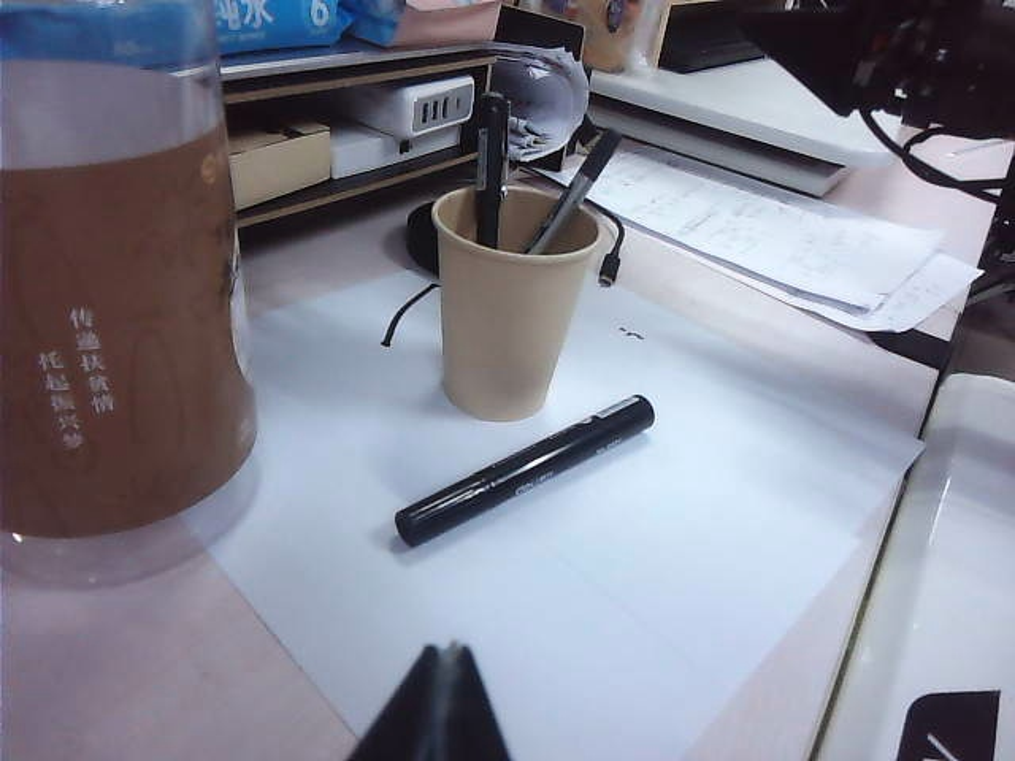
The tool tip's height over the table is 5.0 in.
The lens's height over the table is 8.4 in.
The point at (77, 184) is 5.6 in above the table.
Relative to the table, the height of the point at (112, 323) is 4.1 in.
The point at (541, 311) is 2.7 in above the table.
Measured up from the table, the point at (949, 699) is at 0.0 in.
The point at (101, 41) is 6.8 in above the table.
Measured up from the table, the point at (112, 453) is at 2.3 in.
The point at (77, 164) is 5.8 in above the table.
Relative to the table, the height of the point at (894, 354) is 0.0 in.
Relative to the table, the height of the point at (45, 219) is 5.3 in.
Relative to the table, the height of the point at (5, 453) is 2.5 in.
